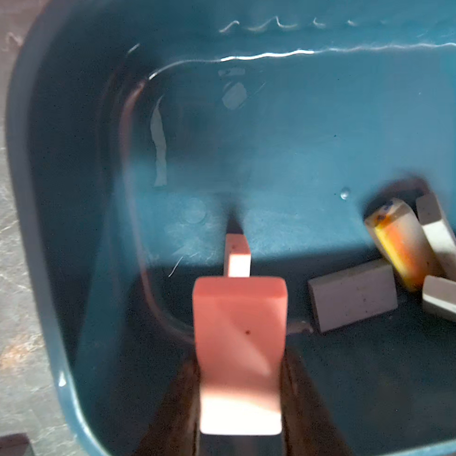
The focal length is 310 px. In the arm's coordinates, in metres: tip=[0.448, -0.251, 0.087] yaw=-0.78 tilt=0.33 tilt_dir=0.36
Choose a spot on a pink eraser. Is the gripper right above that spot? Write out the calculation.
Pink eraser: pixel (239, 334)
Spot straight below the gripper: (240, 363)
Gap right in the picture ≈ -0.001 m
Gap up in the picture ≈ 0.016 m
Picture right, in the arm's axes = (cos(yaw), sin(yaw)) = (cos(-0.78), sin(-0.78)) = (0.711, -0.703)
Picture up, in the arm's axes = (-sin(yaw), cos(yaw)) = (0.703, 0.711)
Move = gap right × picture right + gap up × picture up = -0.001 × (0.711, -0.703) + 0.016 × (0.703, 0.711) = (0.011, 0.012) m
New position = tip + move = (0.448, -0.251) + (0.011, 0.012) = (0.459, -0.239) m
Length of the move = √(0.011² + 0.012²) = 0.016 m
Lined up (within 0.02 m)? 0.016 < 0.02, so yes
